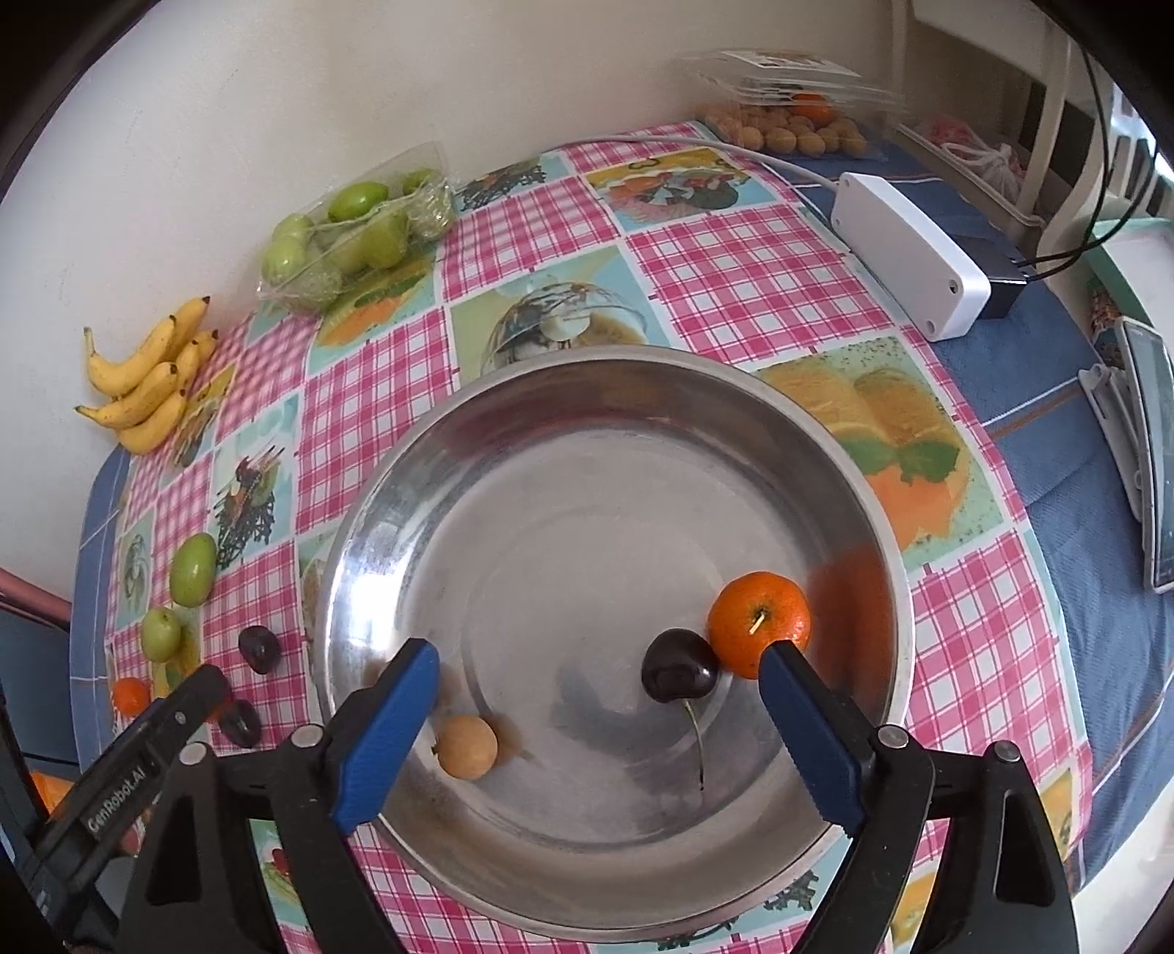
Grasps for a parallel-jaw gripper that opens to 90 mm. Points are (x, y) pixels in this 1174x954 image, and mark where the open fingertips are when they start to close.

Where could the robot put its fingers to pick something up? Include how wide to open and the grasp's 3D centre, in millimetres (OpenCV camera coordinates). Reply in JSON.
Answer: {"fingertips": [[459, 690], [497, 796]], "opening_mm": 49, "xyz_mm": [-49, 94, 165]}

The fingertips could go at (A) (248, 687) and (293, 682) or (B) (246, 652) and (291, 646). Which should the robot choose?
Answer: B

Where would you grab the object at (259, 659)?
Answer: [[266, 692], [270, 608]]

